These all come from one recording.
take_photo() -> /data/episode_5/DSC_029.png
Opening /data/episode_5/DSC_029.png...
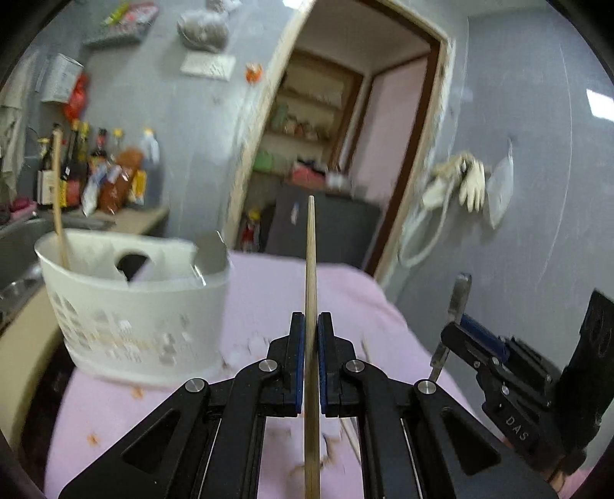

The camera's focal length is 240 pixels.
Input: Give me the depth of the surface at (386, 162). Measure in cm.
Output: 136.5
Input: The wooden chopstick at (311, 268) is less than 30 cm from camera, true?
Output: Yep.
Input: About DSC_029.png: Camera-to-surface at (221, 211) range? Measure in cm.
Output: 73.9
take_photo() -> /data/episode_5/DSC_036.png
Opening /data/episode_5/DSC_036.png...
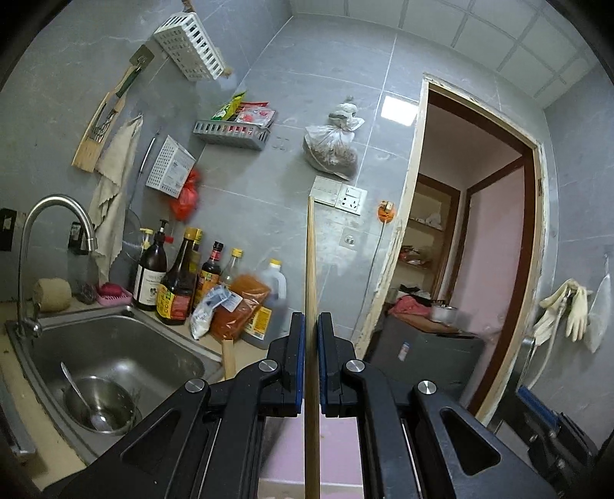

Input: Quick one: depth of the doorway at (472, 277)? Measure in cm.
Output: 139.8
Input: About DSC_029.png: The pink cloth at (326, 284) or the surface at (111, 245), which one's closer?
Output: surface at (111, 245)
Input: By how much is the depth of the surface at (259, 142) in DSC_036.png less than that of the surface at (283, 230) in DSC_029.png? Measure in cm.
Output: 72.4
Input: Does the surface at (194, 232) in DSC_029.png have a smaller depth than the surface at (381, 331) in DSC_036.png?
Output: Yep.
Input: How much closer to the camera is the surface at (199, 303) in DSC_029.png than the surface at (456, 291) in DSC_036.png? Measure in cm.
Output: 143.8
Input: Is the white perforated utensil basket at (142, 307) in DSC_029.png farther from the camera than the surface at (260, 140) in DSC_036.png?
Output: Nope.
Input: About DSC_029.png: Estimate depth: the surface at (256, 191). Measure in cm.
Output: 198.5
